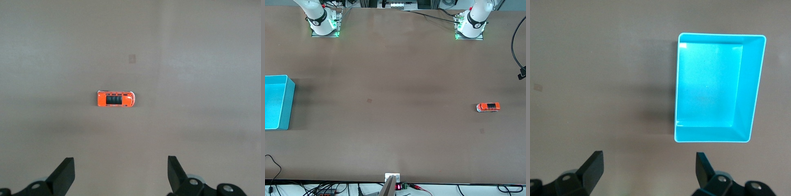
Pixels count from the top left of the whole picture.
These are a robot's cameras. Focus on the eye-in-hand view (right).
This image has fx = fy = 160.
Where does the blue box located at (x=752, y=85) sit relative to the end effector, in its frame, along all three axes?
Answer:
0.29 meters right, 0.06 meters up, 0.32 meters forward
